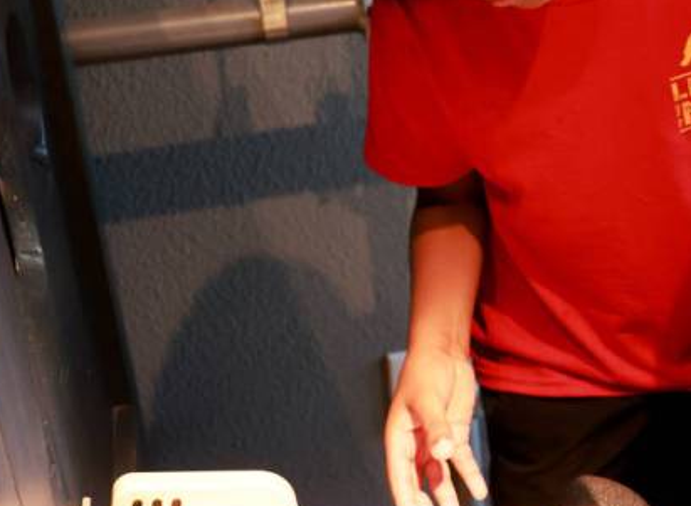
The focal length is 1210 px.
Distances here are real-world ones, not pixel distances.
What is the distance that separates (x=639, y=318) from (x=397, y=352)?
598 millimetres

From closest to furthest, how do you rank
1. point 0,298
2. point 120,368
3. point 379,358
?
point 0,298 < point 120,368 < point 379,358

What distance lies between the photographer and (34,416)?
0.71 meters

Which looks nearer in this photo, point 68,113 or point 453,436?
point 453,436

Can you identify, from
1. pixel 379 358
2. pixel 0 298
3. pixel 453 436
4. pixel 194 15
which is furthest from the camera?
pixel 379 358

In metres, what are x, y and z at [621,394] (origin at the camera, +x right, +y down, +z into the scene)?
(0.25, 0.13, 1.07)

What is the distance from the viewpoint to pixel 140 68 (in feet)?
4.42

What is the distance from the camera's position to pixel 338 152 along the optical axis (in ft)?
4.74

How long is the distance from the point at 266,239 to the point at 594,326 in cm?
53

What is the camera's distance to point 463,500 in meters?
1.23

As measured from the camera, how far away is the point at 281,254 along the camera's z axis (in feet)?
4.91

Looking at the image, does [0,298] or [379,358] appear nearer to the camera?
[0,298]

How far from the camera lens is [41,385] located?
79cm

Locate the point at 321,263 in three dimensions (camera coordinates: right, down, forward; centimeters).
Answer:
(-3, 1, 152)

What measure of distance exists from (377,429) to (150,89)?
1.89 ft

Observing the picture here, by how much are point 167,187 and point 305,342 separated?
284 millimetres

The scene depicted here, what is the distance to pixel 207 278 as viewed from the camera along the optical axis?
1.49m

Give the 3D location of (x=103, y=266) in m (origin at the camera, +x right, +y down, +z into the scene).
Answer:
(-0.24, 0.01, 1.27)

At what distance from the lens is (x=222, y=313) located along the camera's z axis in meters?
1.52

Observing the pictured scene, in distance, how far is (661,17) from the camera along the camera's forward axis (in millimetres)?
942

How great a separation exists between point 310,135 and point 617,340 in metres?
0.51

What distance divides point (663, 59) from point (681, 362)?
0.94ft

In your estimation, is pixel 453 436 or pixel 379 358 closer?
pixel 453 436
